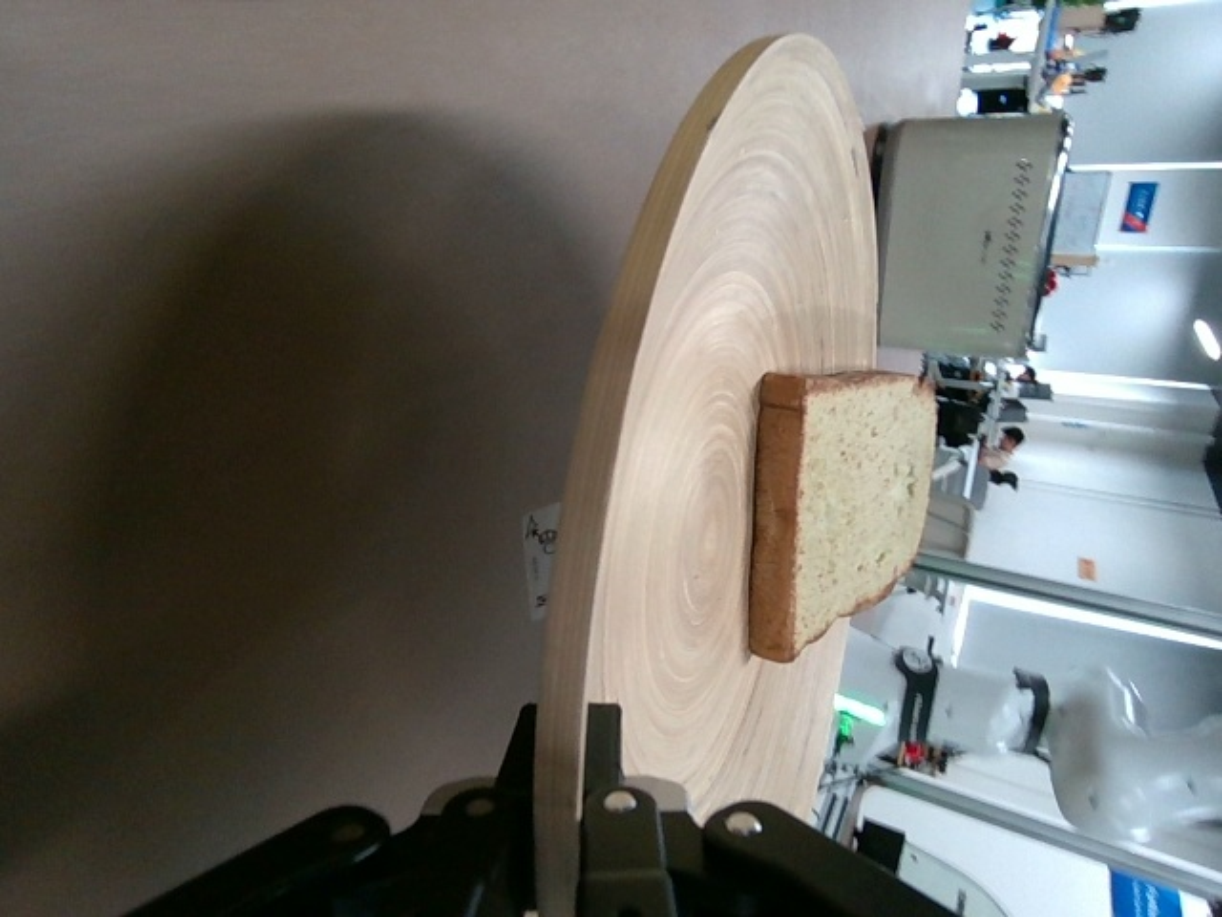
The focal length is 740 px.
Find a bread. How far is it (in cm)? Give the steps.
Location: (841, 507)
Edges: (835, 621), (849, 373)
Span in pixels = √((849 − 835)² + (621 − 373)²) = 248 px
True span ≈ 9.2 cm
Distance = focal length × true span / span in pixels = 740 × 9.2 / 248 = 27.5 cm
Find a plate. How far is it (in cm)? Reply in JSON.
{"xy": [688, 497], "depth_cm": 21.4}
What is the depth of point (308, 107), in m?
0.189
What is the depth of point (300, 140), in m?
0.189
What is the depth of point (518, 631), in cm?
32.1
